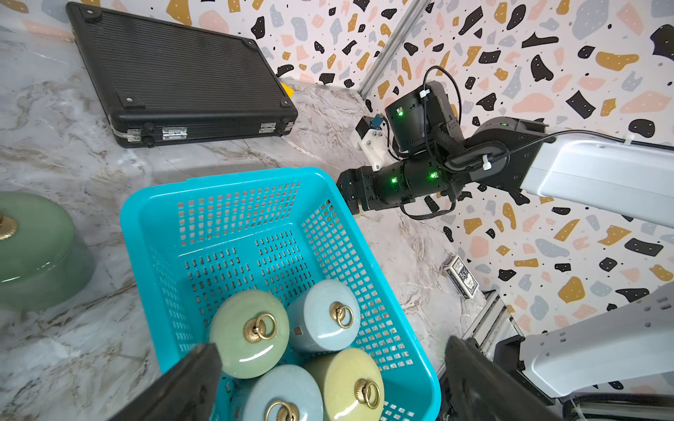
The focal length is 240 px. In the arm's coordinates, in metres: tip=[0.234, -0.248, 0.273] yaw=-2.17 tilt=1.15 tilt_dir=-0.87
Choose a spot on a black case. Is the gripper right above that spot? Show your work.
Black case: pixel (188, 85)
Where the gripper would land: (239, 374)
Gap right in the image ≈ -0.151 m
Gap up in the image ≈ 0.358 m
Image right, in the arm's axes = (cos(yaw), sin(yaw)) = (cos(-2.17), sin(-2.17)) = (-0.564, -0.826)
Image up, in the arm's axes = (-sin(yaw), cos(yaw)) = (0.826, -0.564)
Move = gap right × image right + gap up × image up = -0.151 × (-0.564, -0.826) + 0.358 × (0.826, -0.564) = (0.381, -0.077) m
Target = tip + move = (0.234, -0.248) + (0.381, -0.077) = (0.615, -0.325) m
Distance to move = √(0.381² + (-0.077)²) = 0.389 m
Lined up (within 0.02 m)? 0.389 ≥ 0.02, so no
